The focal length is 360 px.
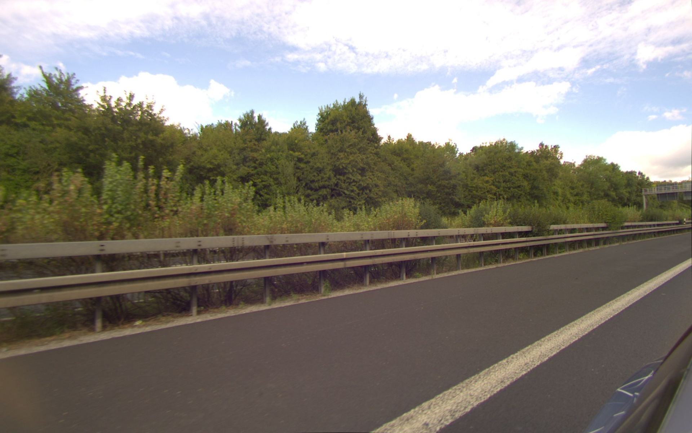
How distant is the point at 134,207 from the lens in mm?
5616

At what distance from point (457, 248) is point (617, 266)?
4.67 metres

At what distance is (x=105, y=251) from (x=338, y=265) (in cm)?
408

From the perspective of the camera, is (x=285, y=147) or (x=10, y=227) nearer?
(x=10, y=227)

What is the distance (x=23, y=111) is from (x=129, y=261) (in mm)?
25759

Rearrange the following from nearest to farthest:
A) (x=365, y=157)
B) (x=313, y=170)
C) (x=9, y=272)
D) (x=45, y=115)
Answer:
(x=9, y=272), (x=45, y=115), (x=313, y=170), (x=365, y=157)

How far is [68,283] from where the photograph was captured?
15.0ft

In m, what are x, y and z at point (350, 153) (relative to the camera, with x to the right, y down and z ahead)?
(0.96, -5.93, 37.77)

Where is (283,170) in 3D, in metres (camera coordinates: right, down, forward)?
(-5.01, -3.48, 31.08)

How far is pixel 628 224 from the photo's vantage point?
78.4 ft

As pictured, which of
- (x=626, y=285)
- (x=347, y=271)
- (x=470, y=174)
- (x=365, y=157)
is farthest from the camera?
(x=470, y=174)

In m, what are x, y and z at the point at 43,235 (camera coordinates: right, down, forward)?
(-4.45, 0.34, 5.35)

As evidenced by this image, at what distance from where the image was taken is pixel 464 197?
149ft

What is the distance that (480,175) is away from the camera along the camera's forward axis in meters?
56.0

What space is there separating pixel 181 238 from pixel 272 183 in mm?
25029

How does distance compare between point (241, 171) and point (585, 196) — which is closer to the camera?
point (241, 171)

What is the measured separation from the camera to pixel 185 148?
97.1 ft

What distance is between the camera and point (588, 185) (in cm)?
7651

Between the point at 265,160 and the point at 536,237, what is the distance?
2299 centimetres

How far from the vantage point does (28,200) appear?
16.3ft

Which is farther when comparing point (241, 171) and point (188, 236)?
point (241, 171)

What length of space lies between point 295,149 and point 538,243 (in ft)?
84.2

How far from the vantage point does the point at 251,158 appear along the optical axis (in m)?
32.6
